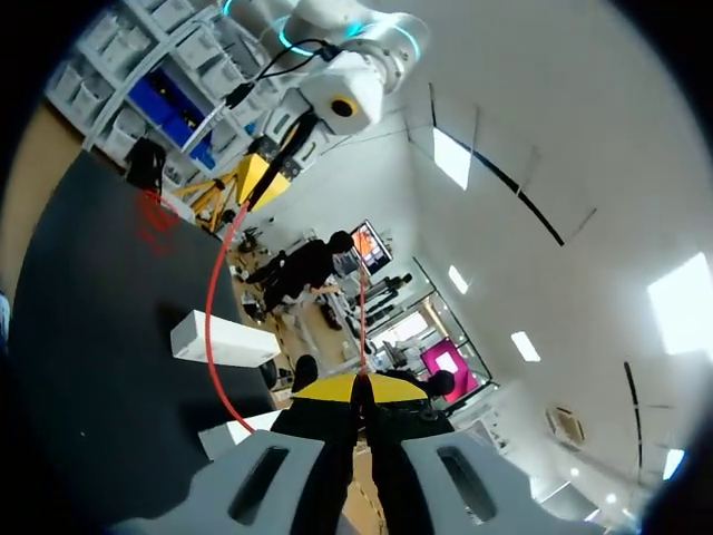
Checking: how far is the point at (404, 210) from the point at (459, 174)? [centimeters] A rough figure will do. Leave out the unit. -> 208
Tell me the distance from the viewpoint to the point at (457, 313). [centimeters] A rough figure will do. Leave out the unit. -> 616
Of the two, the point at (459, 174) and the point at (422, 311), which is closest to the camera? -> point at (459, 174)
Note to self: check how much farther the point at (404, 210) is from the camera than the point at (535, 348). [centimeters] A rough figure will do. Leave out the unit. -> 177
